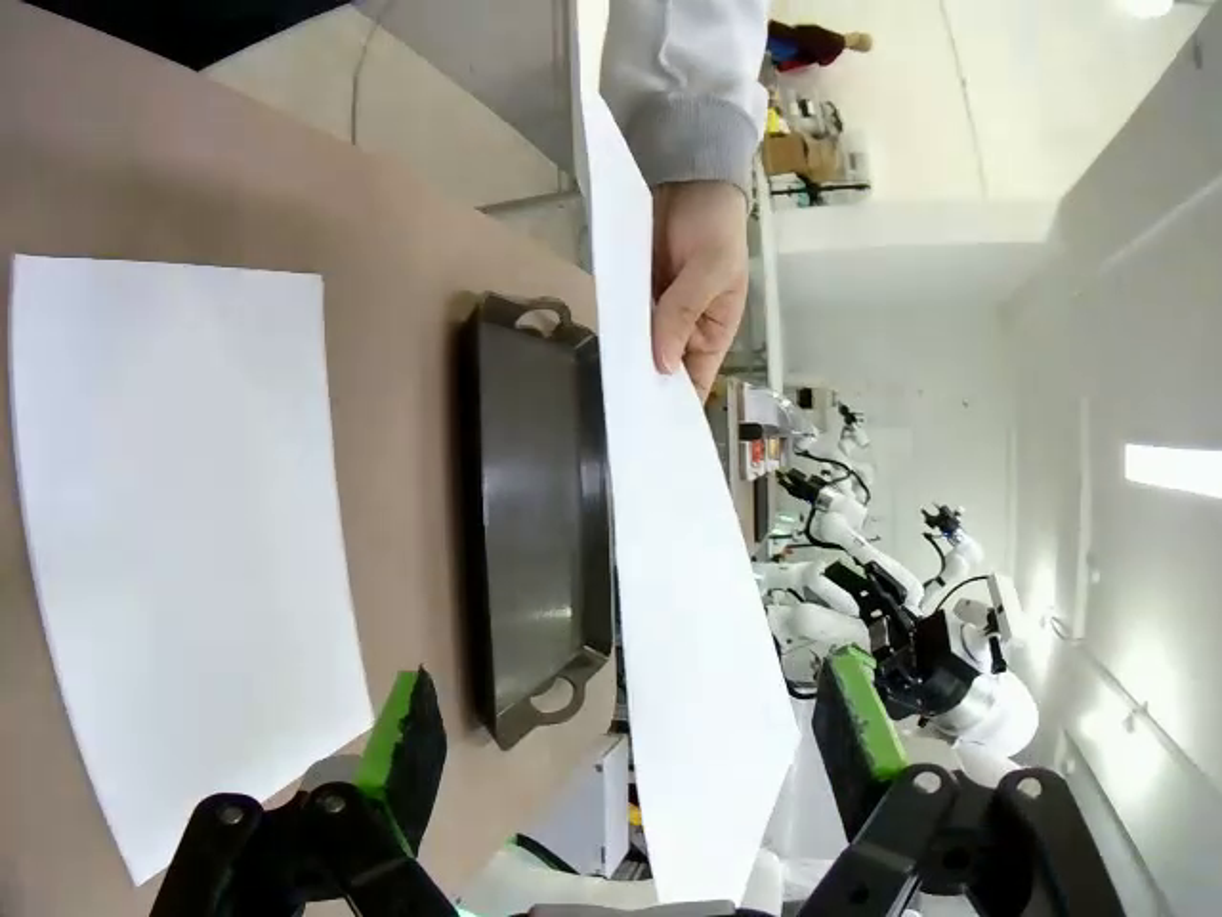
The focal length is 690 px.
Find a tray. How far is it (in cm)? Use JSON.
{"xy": [531, 434], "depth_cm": 67.7}
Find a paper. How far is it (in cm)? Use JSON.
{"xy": [172, 415], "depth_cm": 29.1}
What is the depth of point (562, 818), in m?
2.18
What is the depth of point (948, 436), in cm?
507.0
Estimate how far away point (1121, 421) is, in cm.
278.1
